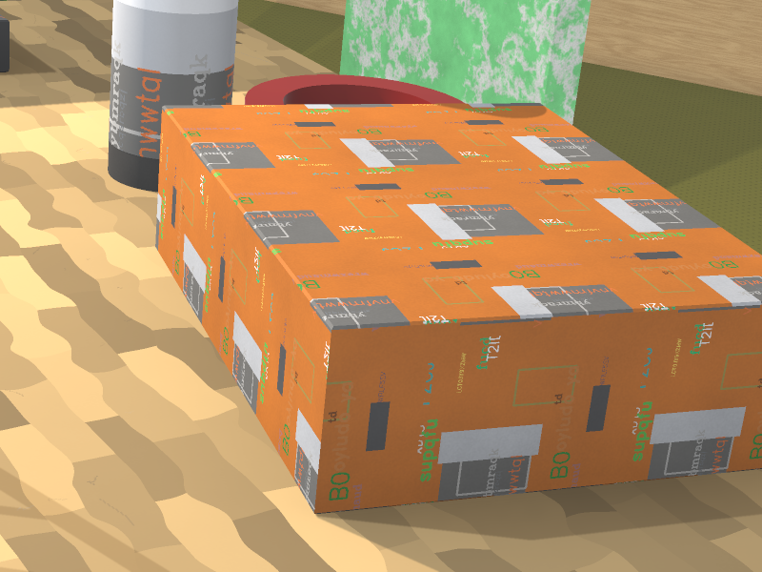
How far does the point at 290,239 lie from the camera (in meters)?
0.49

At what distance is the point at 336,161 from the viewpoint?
568 mm

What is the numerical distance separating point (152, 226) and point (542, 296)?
235mm

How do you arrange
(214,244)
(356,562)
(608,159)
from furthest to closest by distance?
1. (608,159)
2. (214,244)
3. (356,562)

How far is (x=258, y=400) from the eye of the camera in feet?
1.66

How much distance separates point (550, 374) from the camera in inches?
18.36

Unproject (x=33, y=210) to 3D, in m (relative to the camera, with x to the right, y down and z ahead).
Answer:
(-0.143, -0.031, 0.660)

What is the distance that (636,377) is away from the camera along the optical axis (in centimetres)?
47.8

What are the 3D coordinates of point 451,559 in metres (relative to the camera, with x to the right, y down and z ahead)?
(0.019, 0.076, 0.443)

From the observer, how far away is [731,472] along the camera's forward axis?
507 millimetres

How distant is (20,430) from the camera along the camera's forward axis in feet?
1.60

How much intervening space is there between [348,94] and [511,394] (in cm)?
36.1

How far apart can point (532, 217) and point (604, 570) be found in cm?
13.5

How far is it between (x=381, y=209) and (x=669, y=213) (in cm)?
10.3

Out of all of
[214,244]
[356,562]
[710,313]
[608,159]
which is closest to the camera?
[356,562]

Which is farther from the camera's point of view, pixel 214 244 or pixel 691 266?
pixel 214 244

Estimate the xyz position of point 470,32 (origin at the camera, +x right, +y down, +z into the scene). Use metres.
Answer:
(0.145, -0.411, 2.597)

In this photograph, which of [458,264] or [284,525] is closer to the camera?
[284,525]

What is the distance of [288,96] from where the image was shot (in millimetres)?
773

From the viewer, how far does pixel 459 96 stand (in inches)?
104.10

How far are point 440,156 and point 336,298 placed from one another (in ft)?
0.48

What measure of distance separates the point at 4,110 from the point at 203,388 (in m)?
0.31

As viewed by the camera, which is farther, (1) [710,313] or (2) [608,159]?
(2) [608,159]
